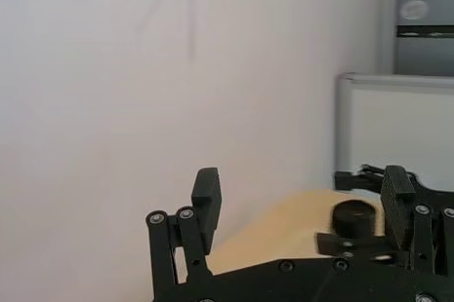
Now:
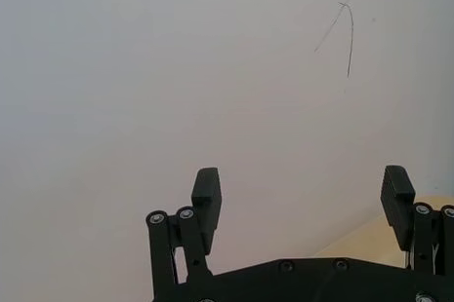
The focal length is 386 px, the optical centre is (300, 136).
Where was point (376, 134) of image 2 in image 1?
[235, 130]
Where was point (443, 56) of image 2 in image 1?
[307, 34]
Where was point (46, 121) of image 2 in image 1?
out of view
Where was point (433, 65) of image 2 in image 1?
[296, 44]
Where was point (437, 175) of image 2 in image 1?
[312, 163]
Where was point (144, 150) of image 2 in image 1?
out of view
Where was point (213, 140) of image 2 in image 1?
out of view
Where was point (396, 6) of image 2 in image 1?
out of view
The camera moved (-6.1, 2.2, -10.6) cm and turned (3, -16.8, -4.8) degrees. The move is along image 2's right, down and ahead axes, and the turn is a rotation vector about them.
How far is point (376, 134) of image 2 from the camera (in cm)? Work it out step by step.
Same point in image 1: (235, 130)
Lens distortion: small
Corrected for the turn = (235, 130) rotated by (-3, 16.8, 4.8) degrees = (349, 150)
Disparity in x = 349 - 376 = -27 px
Pixels from centre = 349 - 300 = 49 px
Depth = (focal length * move right - pixels from centre * move ahead) / disparity = (386 * (-6.1) - 49 * (-10.6)) / (-27) = (-2354.6 - (-519.4)) / (-27) = -1835.2 / (-27) = 68.0 cm
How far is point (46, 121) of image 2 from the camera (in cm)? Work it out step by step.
Same point in image 1: out of view, so can't triangulate
Depth: about 32.1 cm
